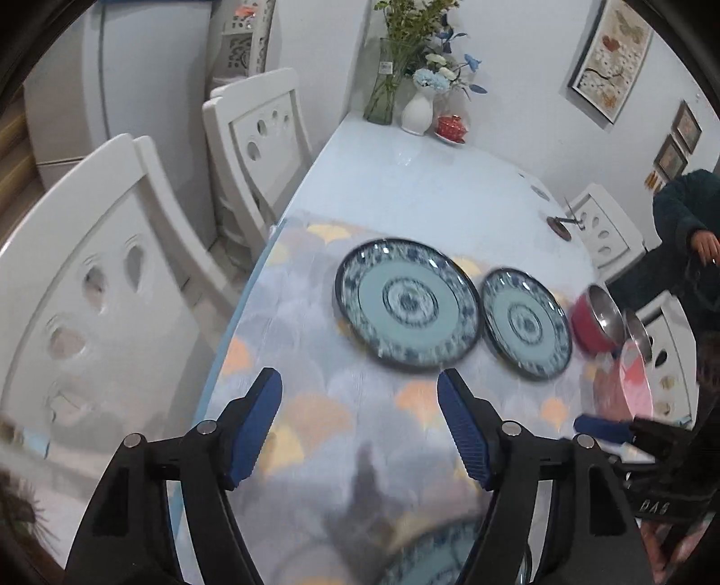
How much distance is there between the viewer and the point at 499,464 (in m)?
0.061

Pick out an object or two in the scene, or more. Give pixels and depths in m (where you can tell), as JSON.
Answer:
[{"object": "pink bowl", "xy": [630, 383]}, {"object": "blue-rimmed plate", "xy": [407, 303], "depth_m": 0.295}, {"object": "red bowl", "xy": [594, 322], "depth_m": 0.290}, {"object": "patterned tablecloth", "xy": [315, 315], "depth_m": 0.275}]

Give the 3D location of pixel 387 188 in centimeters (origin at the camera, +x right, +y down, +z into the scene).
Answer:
(5.5, -19.9, 46.4)

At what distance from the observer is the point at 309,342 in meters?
0.257

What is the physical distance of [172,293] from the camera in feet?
0.913

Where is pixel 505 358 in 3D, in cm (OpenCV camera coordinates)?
(17.5, 6.9, 28.6)

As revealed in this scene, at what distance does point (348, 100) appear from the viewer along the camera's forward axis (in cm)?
64.9

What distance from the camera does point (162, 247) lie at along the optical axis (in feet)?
0.852

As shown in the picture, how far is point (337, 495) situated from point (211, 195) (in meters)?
1.184

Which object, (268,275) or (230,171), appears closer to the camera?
(268,275)

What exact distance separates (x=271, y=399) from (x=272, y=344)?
15.1 cm

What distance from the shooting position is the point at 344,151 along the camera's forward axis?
0.526 metres

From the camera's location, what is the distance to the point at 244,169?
39.4cm

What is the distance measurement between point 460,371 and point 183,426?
35.0 centimetres

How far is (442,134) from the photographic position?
701 millimetres

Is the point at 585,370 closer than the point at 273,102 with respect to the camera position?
Yes

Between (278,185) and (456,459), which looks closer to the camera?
(456,459)

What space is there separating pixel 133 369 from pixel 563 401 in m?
0.518
